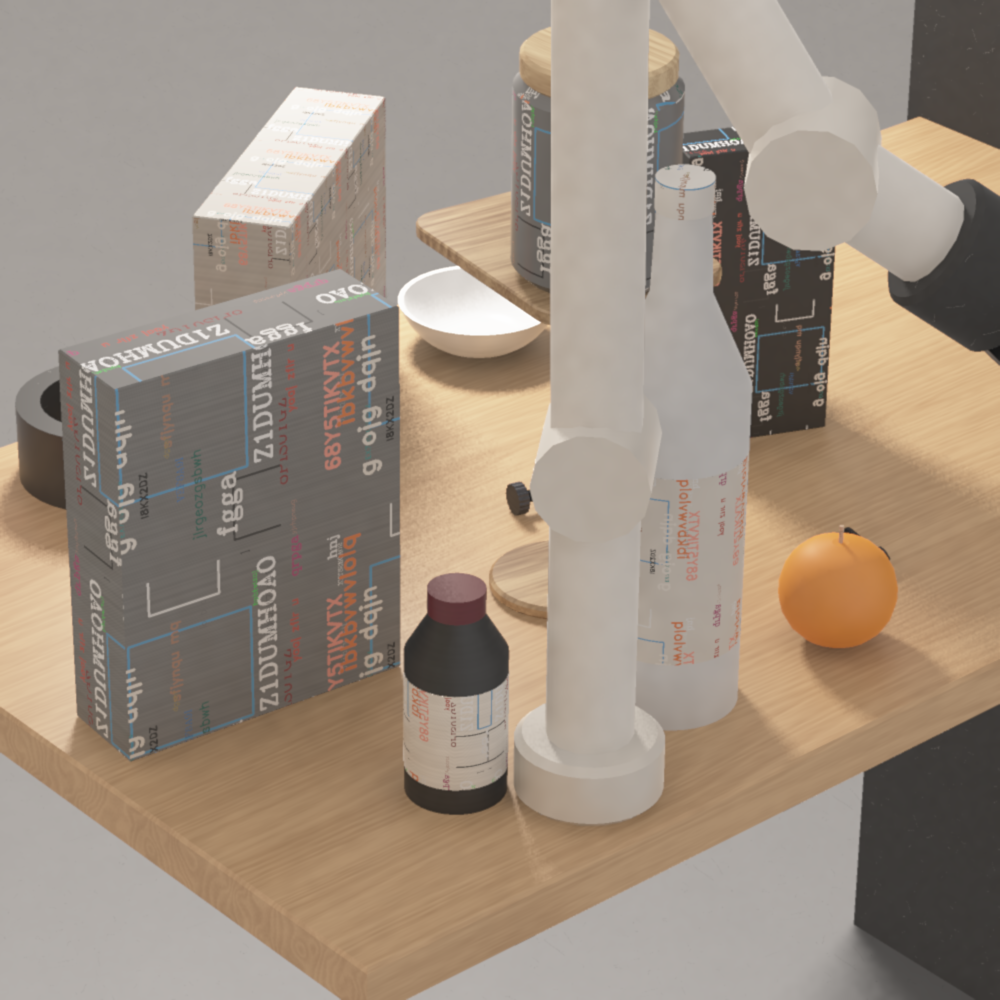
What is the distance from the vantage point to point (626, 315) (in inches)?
70.62

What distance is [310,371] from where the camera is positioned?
1.926 meters

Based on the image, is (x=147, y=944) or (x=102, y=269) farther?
(x=102, y=269)

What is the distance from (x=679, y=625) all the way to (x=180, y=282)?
222.9 cm

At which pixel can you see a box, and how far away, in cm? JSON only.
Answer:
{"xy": [232, 509], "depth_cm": 193.2}

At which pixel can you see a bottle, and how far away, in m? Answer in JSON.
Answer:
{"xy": [456, 701], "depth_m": 1.888}

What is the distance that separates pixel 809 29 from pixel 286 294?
2932 millimetres

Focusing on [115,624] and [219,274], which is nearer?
[115,624]

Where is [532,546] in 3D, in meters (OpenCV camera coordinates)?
(0.018, 0.026, 2.149)

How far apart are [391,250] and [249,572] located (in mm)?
2270

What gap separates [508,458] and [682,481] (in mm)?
349

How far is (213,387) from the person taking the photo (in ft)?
6.209

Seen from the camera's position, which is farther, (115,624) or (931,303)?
(115,624)

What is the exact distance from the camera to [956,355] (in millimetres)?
2386

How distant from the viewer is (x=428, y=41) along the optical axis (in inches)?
187.05

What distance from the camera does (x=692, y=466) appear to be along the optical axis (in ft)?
6.293

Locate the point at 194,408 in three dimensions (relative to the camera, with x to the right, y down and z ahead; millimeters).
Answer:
(-153, -46, 1891)

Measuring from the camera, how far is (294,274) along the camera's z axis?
2.157 metres

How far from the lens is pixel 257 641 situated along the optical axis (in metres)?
1.979
